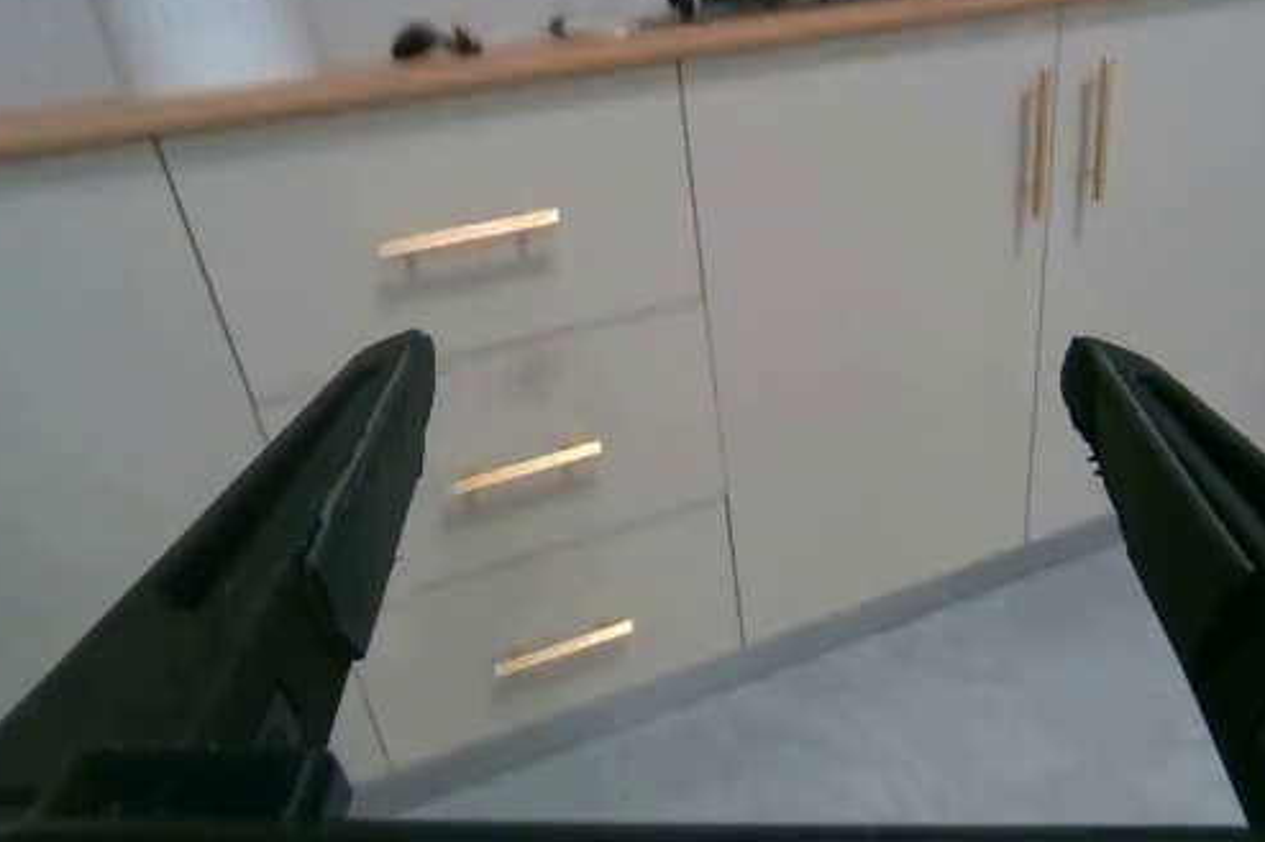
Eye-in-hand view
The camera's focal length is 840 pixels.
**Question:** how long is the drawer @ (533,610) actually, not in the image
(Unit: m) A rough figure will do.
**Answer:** About 0.41 meters

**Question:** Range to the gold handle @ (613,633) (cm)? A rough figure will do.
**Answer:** About 93 centimeters

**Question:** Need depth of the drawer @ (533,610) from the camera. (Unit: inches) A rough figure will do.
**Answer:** About 35 inches

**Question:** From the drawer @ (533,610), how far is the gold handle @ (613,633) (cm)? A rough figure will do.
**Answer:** About 10 centimeters

